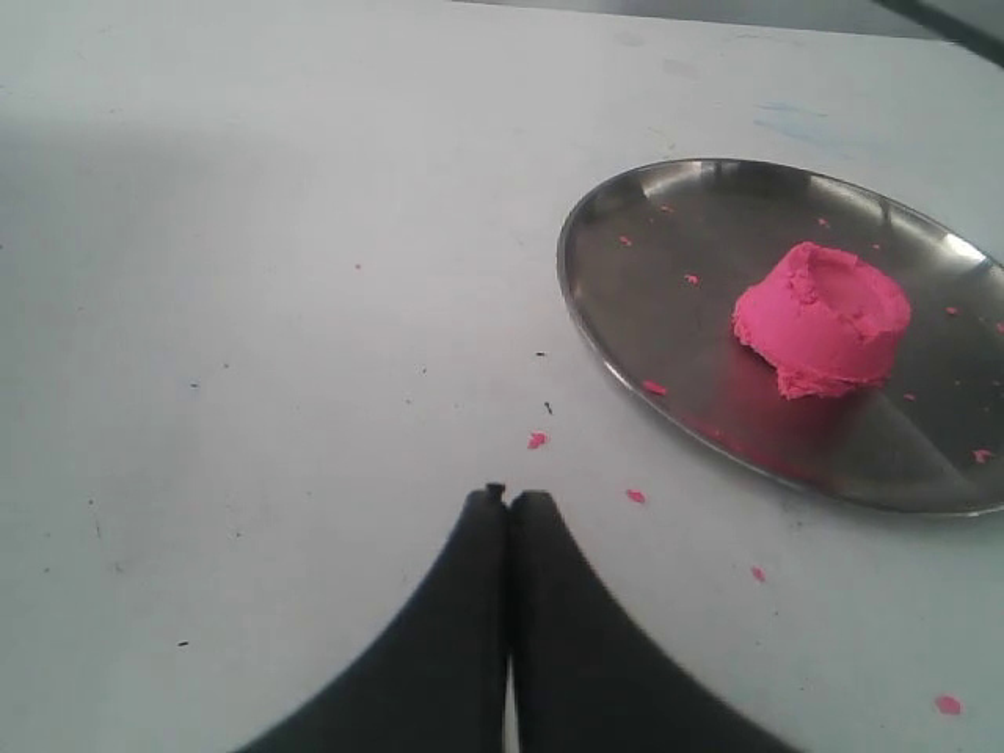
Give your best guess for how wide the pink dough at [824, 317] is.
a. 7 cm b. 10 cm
a
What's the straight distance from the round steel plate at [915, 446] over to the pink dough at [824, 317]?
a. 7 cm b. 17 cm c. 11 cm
a
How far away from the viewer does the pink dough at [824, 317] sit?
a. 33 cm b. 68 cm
a
